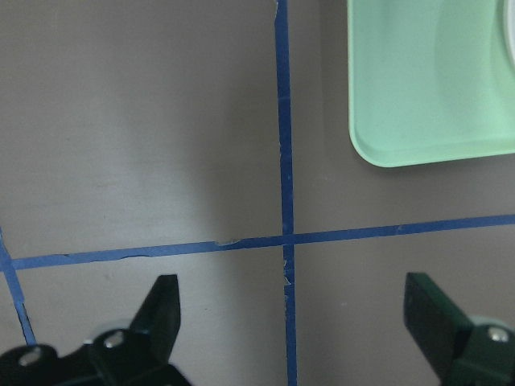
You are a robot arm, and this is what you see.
Gripper needs to face the tray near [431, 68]. What's the shift across and up/down?
116 mm right, 104 mm up
how much further does the gripper need to advance to be level with the tray
161 mm
